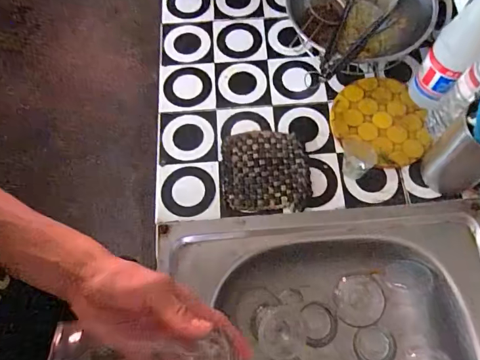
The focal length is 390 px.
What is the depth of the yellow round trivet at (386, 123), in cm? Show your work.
Edges: (329, 122), (425, 122)
Physical size ≈ 16.3 cm
Size in the image = 425 − 329 = 96 px
Distance = focal length × physical size ÷ size in the image = 390 × 16.3 ÷ 96 = 66.2 cm
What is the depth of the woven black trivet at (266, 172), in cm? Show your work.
Edges: (220, 171), (310, 171)
Physical size ≈ 14.7 cm
Size in the image = 310 − 220 = 90 px
Distance = focal length × physical size ÷ size in the image = 390 × 14.7 ÷ 90 = 63.7 cm
